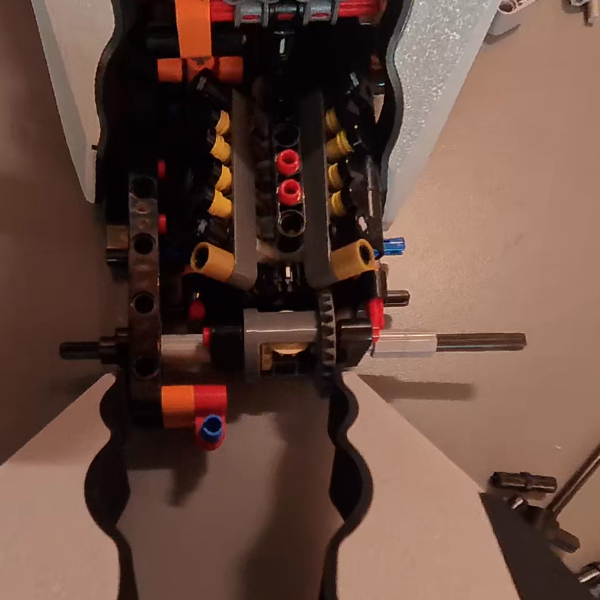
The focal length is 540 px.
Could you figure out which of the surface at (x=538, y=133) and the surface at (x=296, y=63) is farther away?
The surface at (x=538, y=133)

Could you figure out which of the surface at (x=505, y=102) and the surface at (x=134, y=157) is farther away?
The surface at (x=505, y=102)

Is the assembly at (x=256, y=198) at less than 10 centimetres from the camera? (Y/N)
N

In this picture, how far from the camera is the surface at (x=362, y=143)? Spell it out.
Fifteen centimetres

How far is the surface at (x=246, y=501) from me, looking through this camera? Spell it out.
Fourteen centimetres

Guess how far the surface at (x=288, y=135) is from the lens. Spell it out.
Sixteen centimetres

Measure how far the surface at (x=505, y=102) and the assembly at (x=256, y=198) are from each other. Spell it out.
Ten centimetres

